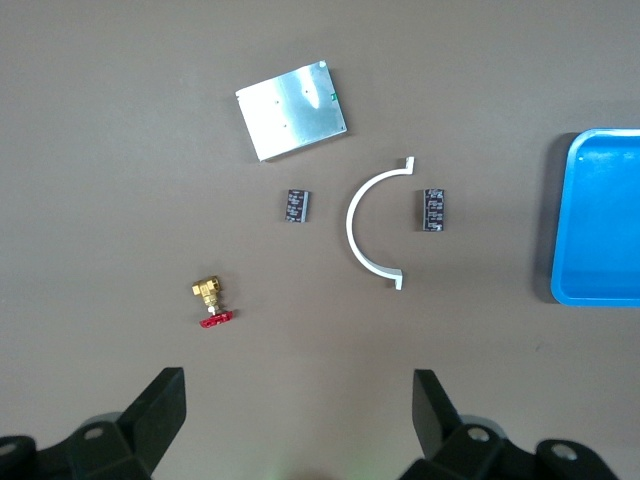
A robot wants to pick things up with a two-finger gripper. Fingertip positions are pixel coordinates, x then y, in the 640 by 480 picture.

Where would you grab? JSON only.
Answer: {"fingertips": [[414, 209], [446, 209]]}

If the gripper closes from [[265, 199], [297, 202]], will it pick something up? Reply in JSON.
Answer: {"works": false, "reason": "finger_hits_object"}

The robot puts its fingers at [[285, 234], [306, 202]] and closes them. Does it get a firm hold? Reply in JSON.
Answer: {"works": false, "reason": "finger_hits_object"}

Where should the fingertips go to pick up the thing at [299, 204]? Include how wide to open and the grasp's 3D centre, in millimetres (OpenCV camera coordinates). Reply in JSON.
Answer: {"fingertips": [[281, 203], [313, 208]], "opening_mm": 49, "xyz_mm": [-39, -59, 591]}

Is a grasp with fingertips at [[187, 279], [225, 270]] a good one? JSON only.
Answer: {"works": false, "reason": "slips"}

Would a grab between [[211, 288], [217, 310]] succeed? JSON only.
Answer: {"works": false, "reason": "too_narrow"}

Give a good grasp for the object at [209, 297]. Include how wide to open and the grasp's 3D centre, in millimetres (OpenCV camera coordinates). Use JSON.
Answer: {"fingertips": [[196, 305], [233, 296]], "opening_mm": 63, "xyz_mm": [-173, 91, 621]}

